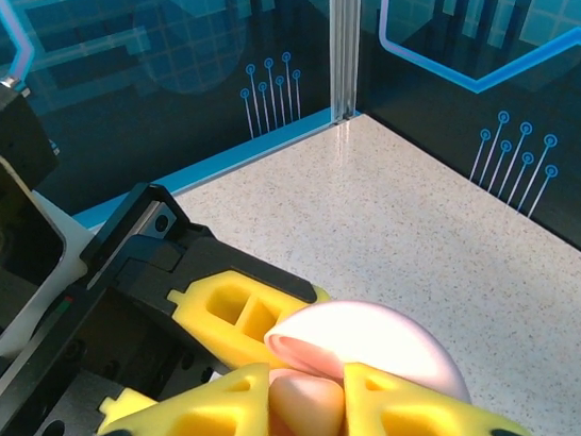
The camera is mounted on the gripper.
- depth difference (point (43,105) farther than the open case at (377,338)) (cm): 50.4
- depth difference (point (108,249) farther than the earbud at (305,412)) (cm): 4.7
